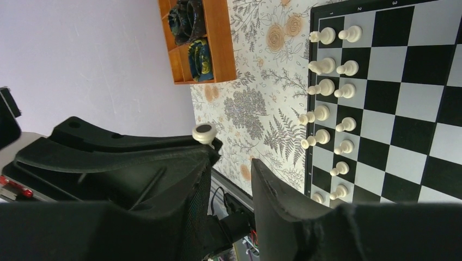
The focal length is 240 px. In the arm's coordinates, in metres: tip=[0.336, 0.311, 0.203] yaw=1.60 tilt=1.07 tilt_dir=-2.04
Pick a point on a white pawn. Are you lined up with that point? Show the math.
White pawn: at (348, 69)
Where the gripper would land, going straight down: (384, 109)
Error right in the image: about -0.039 m
Error up in the image: about 0.034 m
Image right, in the arm's axes = (cos(yaw), sin(yaw)) = (cos(1.60), sin(1.60)) = (-0.029, 1.000)
Image up, in the arm's axes = (-sin(yaw), cos(yaw)) = (-1.000, -0.029)
Move = error right * image right + error up * image up = -0.039 * (-0.029, 1.000) + 0.034 * (-1.000, -0.029) = (-0.033, -0.040) m
New position = tip + move = (0.336, 0.311) + (-0.033, -0.040) = (0.303, 0.271) m
Distance to move = sqrt((-0.033)^2 + (-0.040)^2) = 0.052 m
Lined up (within 0.02 m)? 0.052 >= 0.02, so no
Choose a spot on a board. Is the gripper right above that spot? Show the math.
Board: at (403, 160)
Where the gripper would land, going straight down: (384, 109)
Error right in the image: about 0.031 m
Error up in the image: about -0.045 m
Image right, in the arm's axes = (cos(yaw), sin(yaw)) = (cos(1.60), sin(1.60)) = (-0.029, 1.000)
Image up, in the arm's axes = (-sin(yaw), cos(yaw)) = (-1.000, -0.029)
Move = error right * image right + error up * image up = 0.031 * (-0.029, 1.000) + (-0.045) * (-1.000, -0.029) = (0.044, 0.032) m
New position = tip + move = (0.336, 0.311) + (0.044, 0.032) = (0.380, 0.343) m
Distance to move = sqrt(0.044^2 + 0.032^2) = 0.054 m
Lined up (within 0.02 m)? 0.054 >= 0.02, so no
